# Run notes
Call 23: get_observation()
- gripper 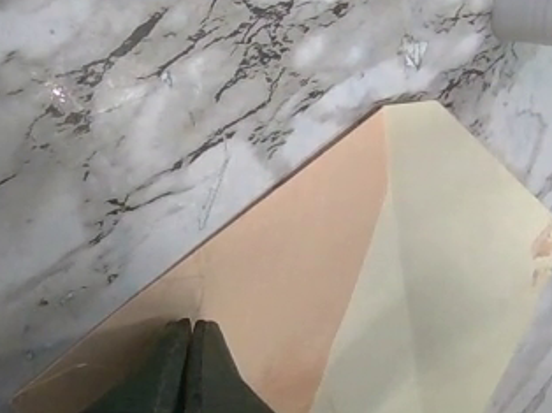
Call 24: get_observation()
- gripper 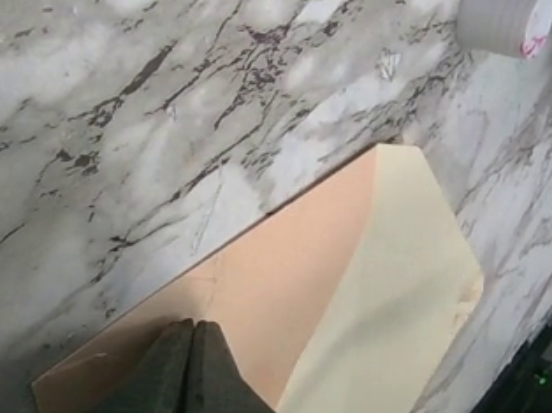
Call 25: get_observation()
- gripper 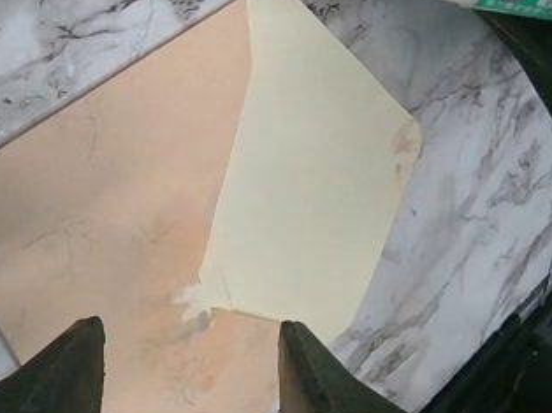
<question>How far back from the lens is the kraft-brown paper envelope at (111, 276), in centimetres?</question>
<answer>19.8cm</answer>
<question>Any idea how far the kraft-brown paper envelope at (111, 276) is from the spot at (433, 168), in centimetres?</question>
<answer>19.4cm</answer>
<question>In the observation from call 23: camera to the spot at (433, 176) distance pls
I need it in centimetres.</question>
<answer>20.8cm</answer>
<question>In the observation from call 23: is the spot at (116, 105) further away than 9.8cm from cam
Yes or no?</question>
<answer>yes</answer>
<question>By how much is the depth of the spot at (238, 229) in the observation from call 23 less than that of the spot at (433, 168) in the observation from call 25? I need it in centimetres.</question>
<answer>18.7cm</answer>
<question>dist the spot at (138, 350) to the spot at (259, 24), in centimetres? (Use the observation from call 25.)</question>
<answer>11.0cm</answer>
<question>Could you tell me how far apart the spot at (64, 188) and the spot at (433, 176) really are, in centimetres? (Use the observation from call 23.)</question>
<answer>12.0cm</answer>
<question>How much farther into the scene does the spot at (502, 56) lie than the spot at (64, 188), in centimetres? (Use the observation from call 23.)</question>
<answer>9.5cm</answer>
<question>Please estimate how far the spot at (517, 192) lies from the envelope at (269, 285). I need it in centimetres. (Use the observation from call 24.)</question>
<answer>19.4cm</answer>
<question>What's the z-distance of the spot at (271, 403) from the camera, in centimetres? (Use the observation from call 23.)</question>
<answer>18.3cm</answer>
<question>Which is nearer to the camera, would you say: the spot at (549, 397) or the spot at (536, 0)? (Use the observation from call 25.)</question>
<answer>the spot at (536, 0)</answer>
